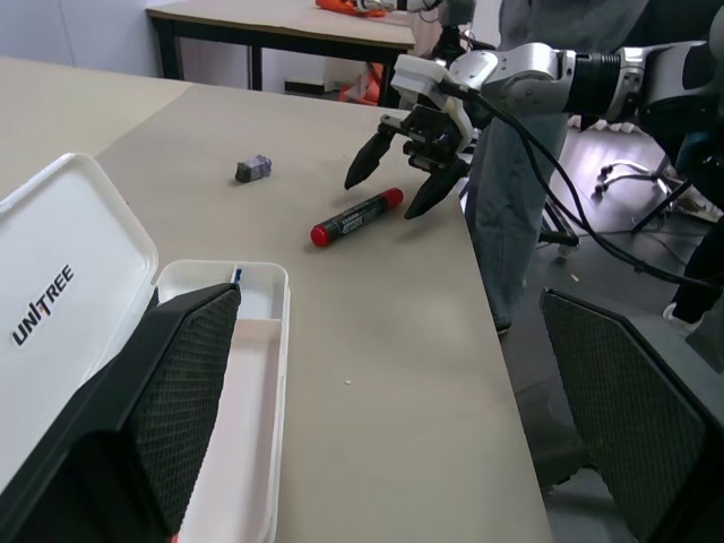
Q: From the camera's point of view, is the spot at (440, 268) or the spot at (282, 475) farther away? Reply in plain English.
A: Of the spot at (282, 475) and the spot at (440, 268), the one with the larger depth is the spot at (440, 268).
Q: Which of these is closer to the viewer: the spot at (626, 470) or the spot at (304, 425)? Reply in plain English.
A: Of the spot at (626, 470) and the spot at (304, 425), the lower depth value goes to the spot at (626, 470).
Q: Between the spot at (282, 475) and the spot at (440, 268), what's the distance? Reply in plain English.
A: A string stretched from the spot at (282, 475) to the spot at (440, 268) would measure 231 mm.
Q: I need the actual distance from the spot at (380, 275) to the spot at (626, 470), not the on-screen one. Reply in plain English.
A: The Euclidean distance from the spot at (380, 275) to the spot at (626, 470) measures 302 mm.
